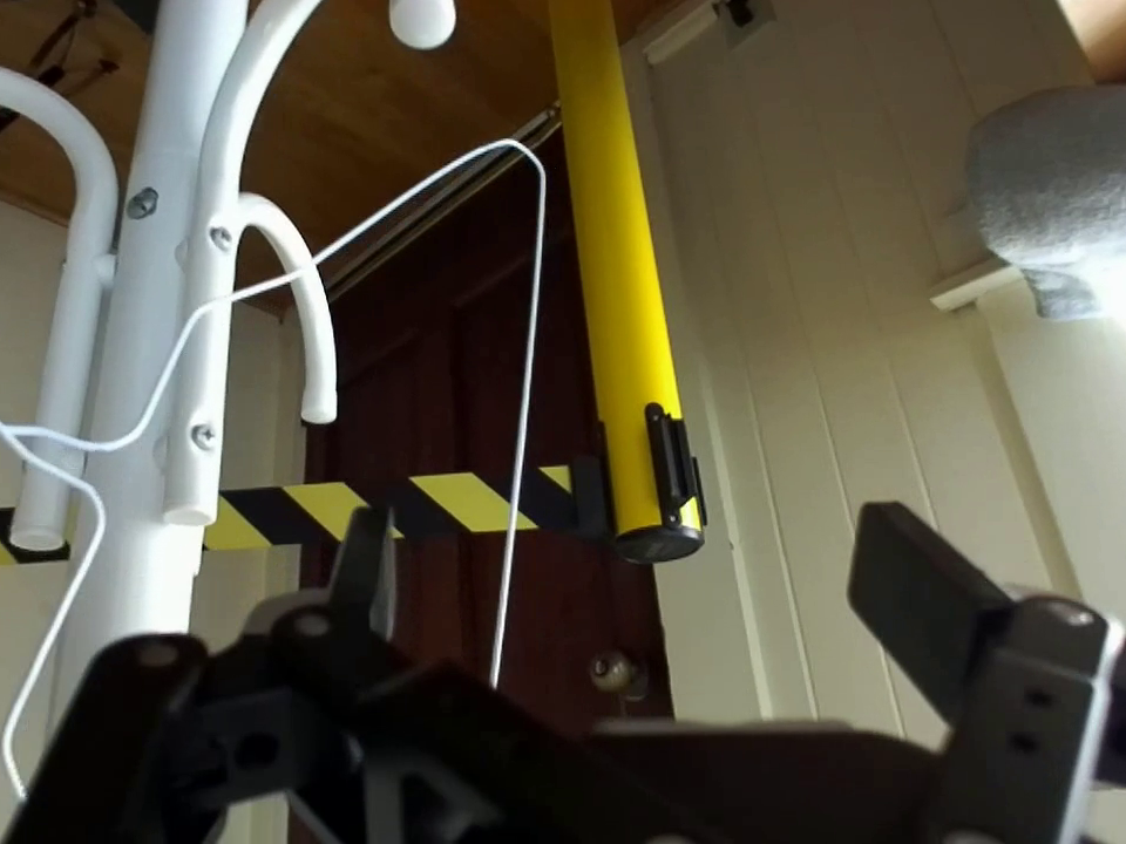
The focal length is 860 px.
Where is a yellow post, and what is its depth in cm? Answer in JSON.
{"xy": [651, 467], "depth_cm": 62.6}
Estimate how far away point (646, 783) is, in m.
0.08
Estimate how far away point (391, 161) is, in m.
1.80
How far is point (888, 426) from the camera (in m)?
0.99
